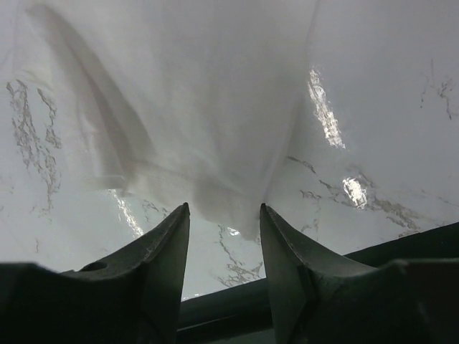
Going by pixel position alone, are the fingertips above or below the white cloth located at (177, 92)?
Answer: Below.
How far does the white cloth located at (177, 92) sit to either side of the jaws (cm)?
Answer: 2.5 cm to the left.
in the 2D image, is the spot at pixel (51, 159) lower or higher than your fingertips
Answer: Higher.
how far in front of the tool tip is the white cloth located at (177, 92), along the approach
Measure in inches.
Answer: About 1.9 in.
